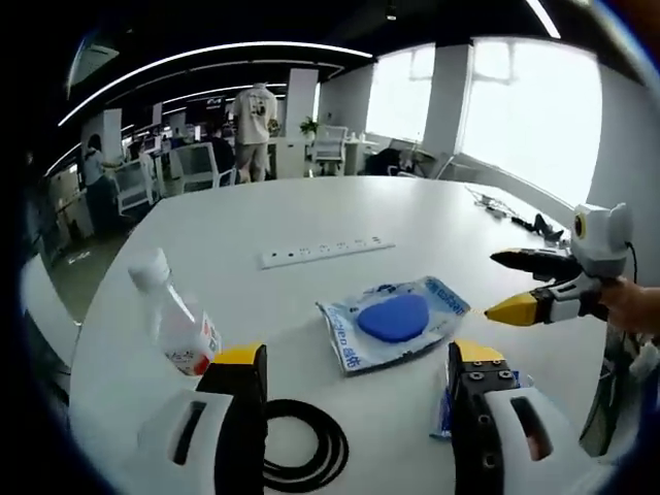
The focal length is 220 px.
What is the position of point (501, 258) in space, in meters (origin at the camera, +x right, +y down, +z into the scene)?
(0.210, 0.006, 0.254)

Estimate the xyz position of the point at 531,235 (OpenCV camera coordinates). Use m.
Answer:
(0.786, -0.082, 0.711)

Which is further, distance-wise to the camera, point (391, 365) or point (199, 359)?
point (391, 365)

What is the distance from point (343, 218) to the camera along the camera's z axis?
1.938ft

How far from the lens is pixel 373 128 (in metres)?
3.724

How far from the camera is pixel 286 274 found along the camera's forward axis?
0.372 meters

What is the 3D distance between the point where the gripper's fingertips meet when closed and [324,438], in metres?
0.135

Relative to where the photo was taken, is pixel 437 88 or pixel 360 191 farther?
pixel 437 88

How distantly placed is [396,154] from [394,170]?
22.2cm

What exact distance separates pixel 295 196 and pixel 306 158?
2565 millimetres

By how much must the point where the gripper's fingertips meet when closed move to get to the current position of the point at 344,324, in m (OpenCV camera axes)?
(-0.006, 0.043, 0.159)

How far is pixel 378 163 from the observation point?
2.486 m

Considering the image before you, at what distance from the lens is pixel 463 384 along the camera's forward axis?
6.8 cm

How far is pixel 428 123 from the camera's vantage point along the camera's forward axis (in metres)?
2.588

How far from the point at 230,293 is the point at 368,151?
3.168m

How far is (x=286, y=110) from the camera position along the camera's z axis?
426.4 cm

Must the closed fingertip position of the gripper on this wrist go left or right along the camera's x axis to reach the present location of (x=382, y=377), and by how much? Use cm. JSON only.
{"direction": "right", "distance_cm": 3.9}

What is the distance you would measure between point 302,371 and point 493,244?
0.618m

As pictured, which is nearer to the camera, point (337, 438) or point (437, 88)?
point (337, 438)

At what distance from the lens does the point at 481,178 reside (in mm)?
2065

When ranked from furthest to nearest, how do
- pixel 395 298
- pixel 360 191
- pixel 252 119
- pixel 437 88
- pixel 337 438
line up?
pixel 437 88 > pixel 252 119 > pixel 360 191 > pixel 395 298 > pixel 337 438

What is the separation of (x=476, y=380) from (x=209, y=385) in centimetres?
11.0

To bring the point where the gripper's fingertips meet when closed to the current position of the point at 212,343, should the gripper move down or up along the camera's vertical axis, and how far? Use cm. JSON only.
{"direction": "down", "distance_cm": 2.7}

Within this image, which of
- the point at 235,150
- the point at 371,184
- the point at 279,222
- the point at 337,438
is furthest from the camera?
the point at 235,150

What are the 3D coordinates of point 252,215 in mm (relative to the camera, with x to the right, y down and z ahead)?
(-280, -111, 563)

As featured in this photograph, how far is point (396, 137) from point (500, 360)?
12.746 feet

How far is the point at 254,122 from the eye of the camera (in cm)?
189.4
